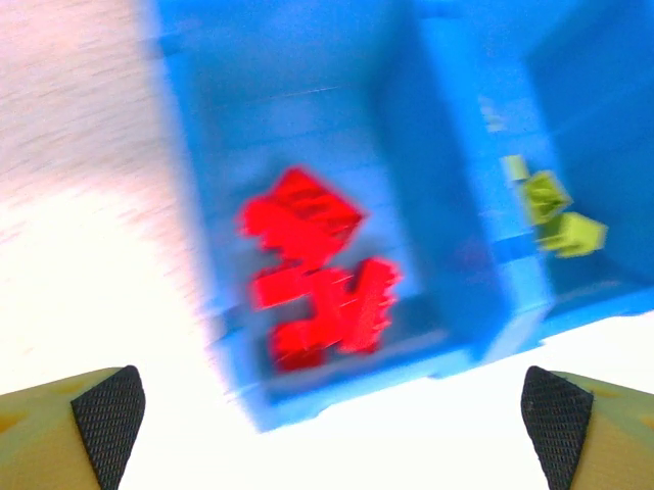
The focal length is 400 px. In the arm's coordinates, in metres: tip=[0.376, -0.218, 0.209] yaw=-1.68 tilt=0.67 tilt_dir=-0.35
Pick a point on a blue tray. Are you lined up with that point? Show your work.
Blue tray: at (366, 92)
Going straight down, the gripper lands at: (284, 342)
Gap right in the image ≈ 0.060 m
Gap up in the image ≈ 0.191 m
Image right, in the arm's axes = (cos(yaw), sin(yaw)) = (cos(-1.68), sin(-1.68)) = (-0.109, -0.994)
Image up, in the arm's axes = (-sin(yaw), cos(yaw)) = (0.994, -0.109)
Move = gap right * image right + gap up * image up = 0.060 * (-0.109, -0.994) + 0.191 * (0.994, -0.109) = (0.183, -0.080) m
New position = tip + move = (0.376, -0.218) + (0.183, -0.080) = (0.559, -0.298) m
Length of the move = sqrt(0.183^2 + (-0.080)^2) = 0.200 m
Lined up (within 0.02 m)? 0.200 >= 0.02, so no
